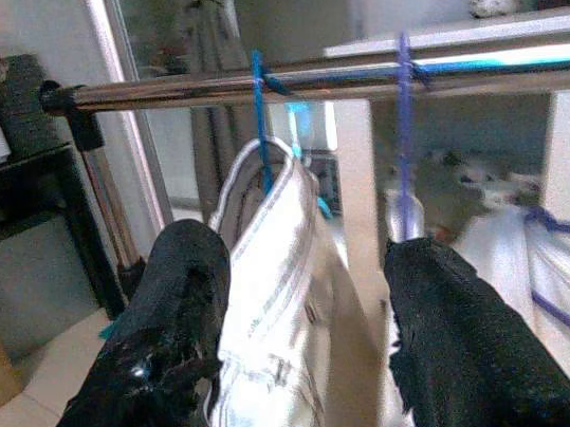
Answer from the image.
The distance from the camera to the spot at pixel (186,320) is 6.7 centimetres.
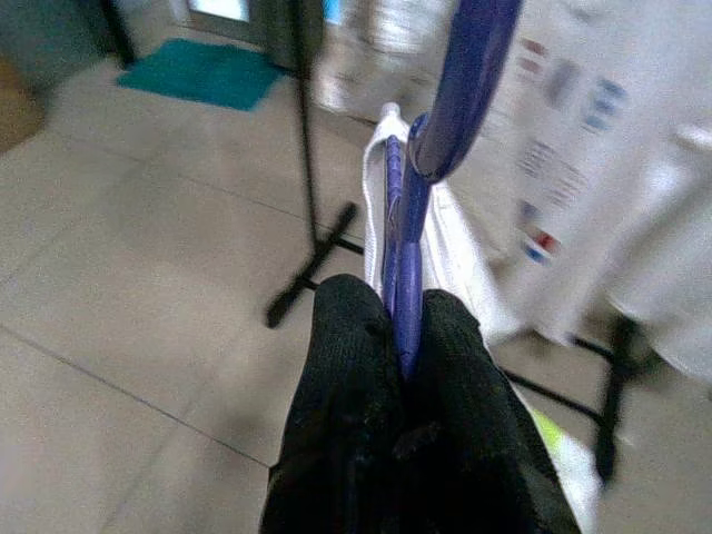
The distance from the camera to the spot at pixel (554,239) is 57.6 centimetres.
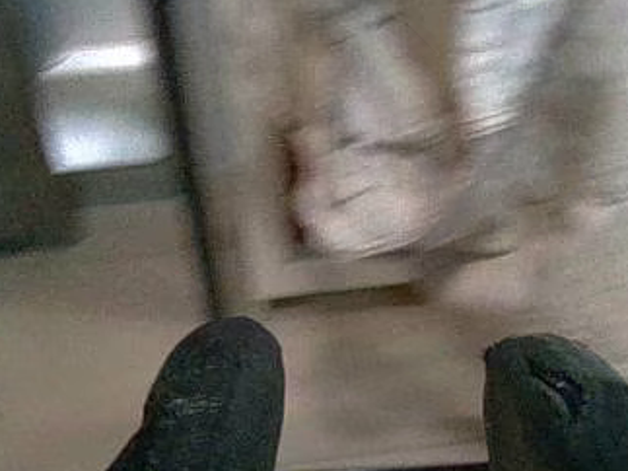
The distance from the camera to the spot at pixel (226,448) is 6.8 centimetres.
